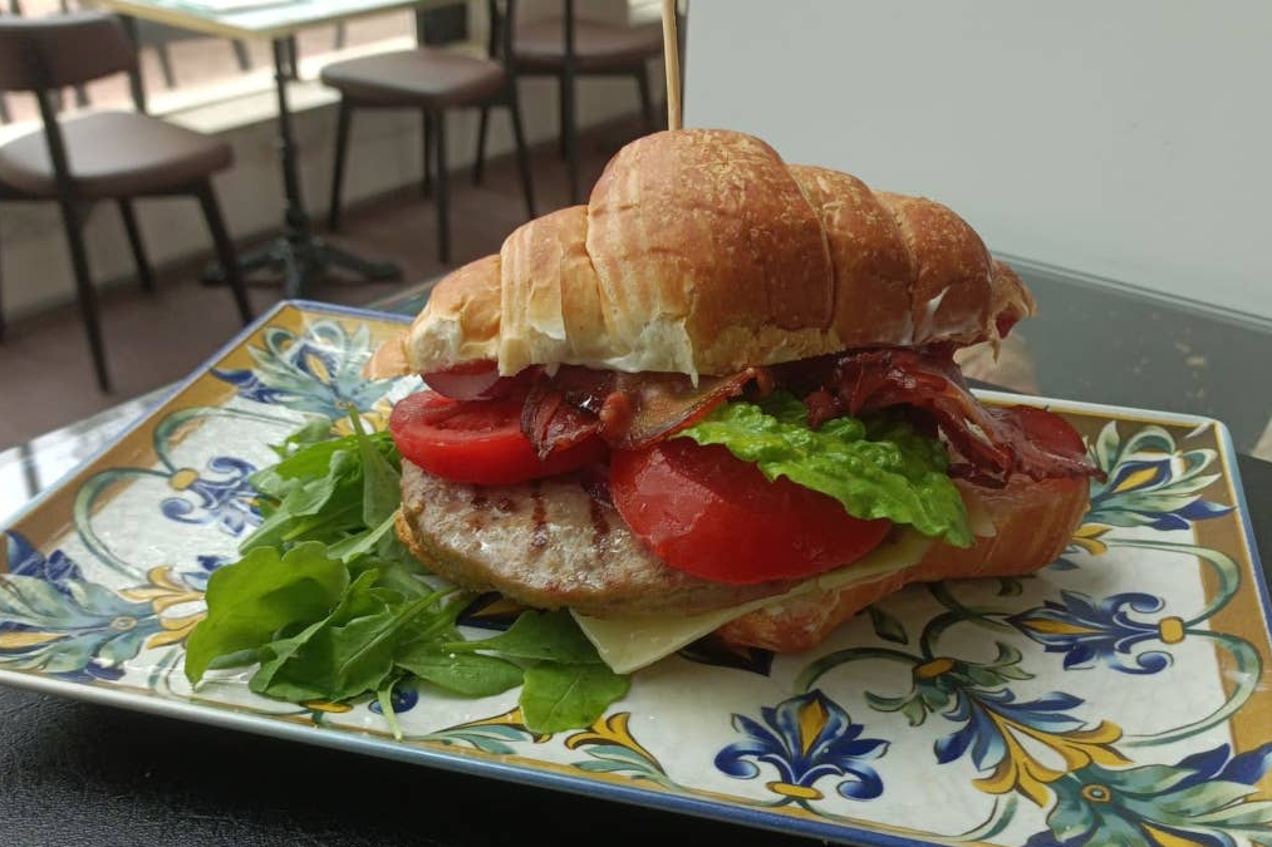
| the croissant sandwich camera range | 37.9 cm |
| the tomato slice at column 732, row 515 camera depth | 36.6 cm |
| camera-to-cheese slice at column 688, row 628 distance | 37.5 cm |
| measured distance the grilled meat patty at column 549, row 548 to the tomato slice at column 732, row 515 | 4.6 cm |
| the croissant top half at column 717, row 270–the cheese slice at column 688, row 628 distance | 8.2 cm |
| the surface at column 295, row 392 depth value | 48.1 cm |
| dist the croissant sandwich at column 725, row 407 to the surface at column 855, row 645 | 6.5 cm |
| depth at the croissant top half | 37.4 cm |
